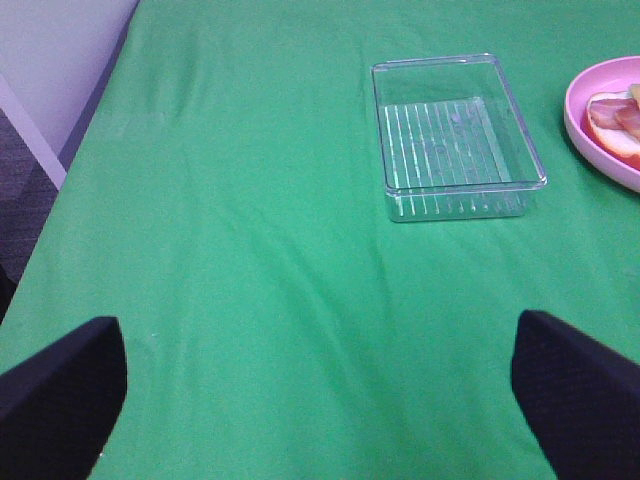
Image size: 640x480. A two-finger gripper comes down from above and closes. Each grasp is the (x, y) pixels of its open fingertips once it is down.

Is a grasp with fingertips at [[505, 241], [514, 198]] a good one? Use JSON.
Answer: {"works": false, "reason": "finger_hits_object"}

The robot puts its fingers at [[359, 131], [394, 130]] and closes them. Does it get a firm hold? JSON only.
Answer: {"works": true}

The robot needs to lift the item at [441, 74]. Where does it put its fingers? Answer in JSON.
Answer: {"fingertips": [[486, 130], [529, 115]]}

